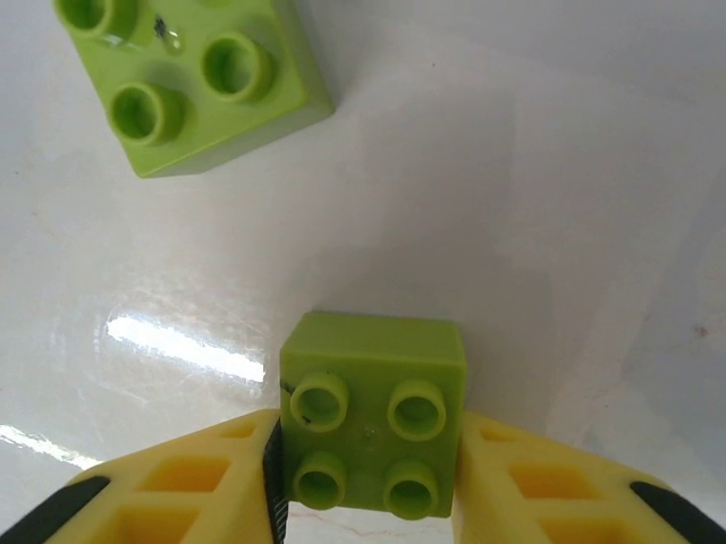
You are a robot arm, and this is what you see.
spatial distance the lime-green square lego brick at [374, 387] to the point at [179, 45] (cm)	6.2
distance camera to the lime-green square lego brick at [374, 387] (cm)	7.6
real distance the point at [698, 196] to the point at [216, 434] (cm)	9.5
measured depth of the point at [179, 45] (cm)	6.6
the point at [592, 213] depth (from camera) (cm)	8.1
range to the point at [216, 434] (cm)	7.8
